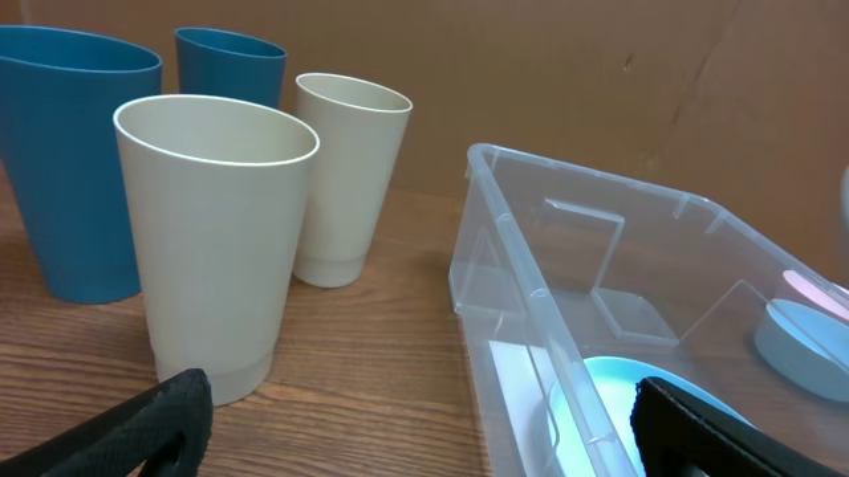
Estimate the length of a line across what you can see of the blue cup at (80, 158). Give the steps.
True span ≈ 18.1 cm
Edge pixels: (80, 32), (80, 302)
Span in pixels = 302 - 32 = 270 px
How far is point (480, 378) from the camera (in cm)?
31.8
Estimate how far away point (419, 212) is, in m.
0.56
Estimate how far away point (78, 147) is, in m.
0.24
